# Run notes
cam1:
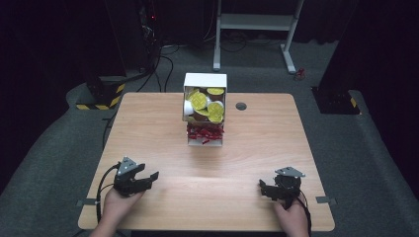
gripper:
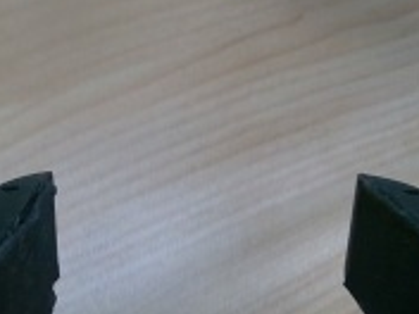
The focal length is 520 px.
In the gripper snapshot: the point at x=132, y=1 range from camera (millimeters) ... 232
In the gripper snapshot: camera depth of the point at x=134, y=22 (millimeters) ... 224
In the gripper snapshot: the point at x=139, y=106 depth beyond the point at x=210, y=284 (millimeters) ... 38
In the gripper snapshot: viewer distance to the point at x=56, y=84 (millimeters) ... 194
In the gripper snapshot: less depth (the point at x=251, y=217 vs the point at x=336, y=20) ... point at x=251, y=217
